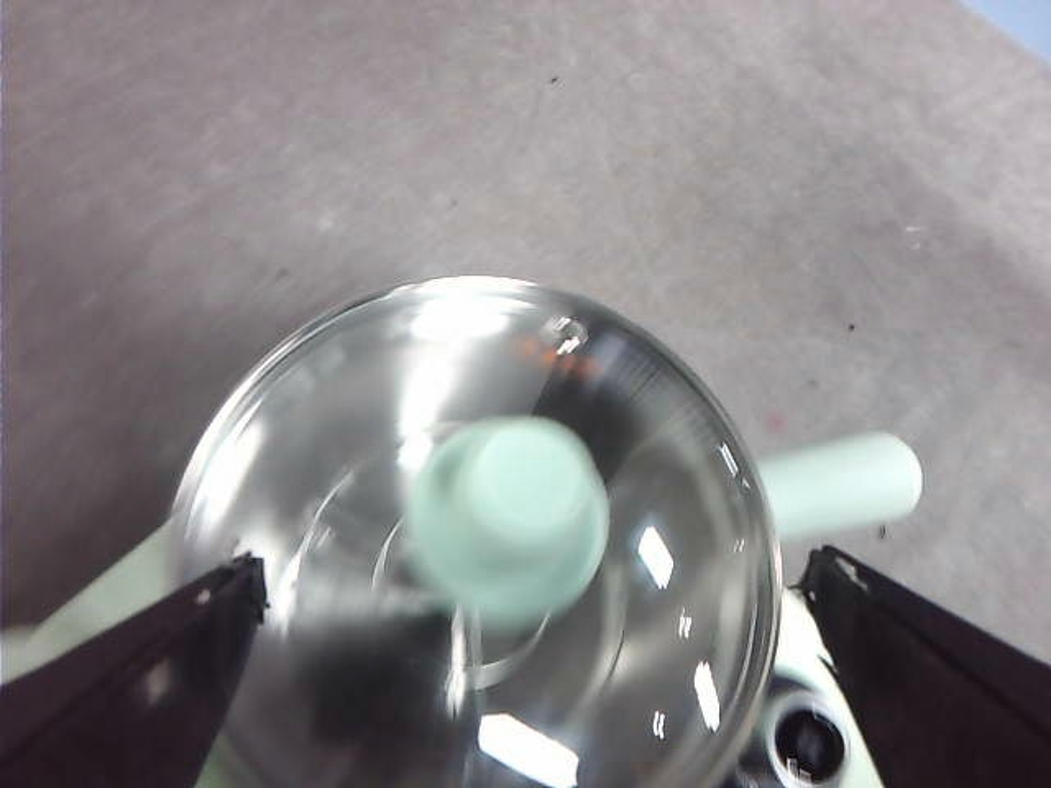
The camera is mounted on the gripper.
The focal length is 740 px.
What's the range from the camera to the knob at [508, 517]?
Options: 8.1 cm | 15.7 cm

15.7 cm

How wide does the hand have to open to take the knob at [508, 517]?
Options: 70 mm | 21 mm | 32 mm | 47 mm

47 mm

